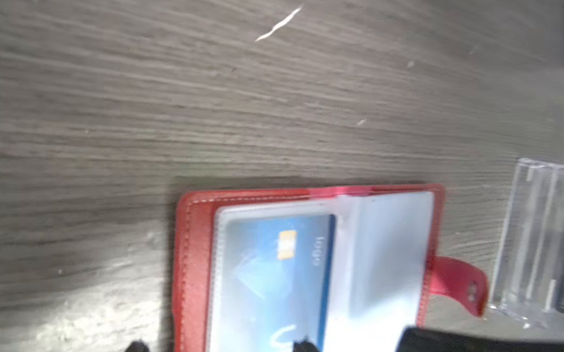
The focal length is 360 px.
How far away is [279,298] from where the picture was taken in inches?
5.64

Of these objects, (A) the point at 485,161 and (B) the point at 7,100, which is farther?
(A) the point at 485,161

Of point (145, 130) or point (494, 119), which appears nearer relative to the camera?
point (145, 130)

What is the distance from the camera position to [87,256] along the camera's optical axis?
10.0 cm

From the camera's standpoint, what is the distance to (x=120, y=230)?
0.346 feet

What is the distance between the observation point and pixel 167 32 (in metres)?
0.105

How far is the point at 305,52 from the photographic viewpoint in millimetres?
142

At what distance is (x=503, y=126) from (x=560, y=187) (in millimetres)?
68

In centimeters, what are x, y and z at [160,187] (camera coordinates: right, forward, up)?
(-4.0, 11.2, -0.4)

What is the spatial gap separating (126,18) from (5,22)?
0.031 m

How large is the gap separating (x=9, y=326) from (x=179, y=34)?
0.096 meters

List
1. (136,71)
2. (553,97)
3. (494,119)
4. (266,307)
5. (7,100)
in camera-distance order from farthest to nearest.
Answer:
(553,97)
(494,119)
(266,307)
(136,71)
(7,100)

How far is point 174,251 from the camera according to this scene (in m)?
0.118

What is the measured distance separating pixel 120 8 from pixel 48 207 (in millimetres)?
58

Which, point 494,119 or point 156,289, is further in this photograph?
point 494,119

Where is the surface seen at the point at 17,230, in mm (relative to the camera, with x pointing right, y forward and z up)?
(-73, 86, -14)

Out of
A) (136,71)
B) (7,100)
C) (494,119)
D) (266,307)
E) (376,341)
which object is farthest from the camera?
(494,119)

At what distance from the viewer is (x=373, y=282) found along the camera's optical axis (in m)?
0.181

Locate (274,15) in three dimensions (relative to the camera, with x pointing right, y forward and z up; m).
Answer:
(-0.004, 0.130, 0.055)

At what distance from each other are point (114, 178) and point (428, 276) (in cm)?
17.6

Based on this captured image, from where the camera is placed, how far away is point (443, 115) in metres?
0.211

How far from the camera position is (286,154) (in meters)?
0.144

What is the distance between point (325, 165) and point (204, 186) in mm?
59
